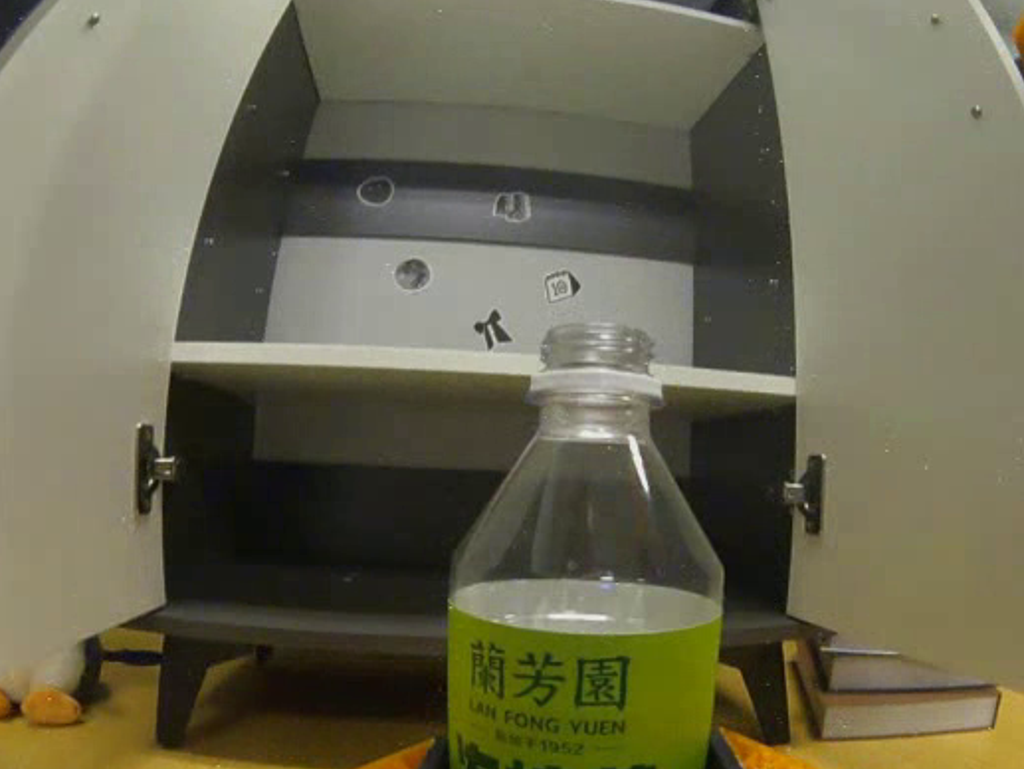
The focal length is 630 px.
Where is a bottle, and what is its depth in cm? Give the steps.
Pixel: (589, 575)
Endpoints: (450, 657), (716, 664)
Size in pixels = sqrt((716 - 450)**2 + (664 - 657)**2) = 266 px
Physical size ~ 5.2 cm
Distance = focal length * physical size / size in pixels = 630 * 5.2 / 266 = 12.3 cm
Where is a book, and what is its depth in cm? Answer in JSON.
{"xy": [931, 708], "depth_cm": 42.3}
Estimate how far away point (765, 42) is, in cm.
48.6
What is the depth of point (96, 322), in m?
0.232
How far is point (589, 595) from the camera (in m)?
0.112
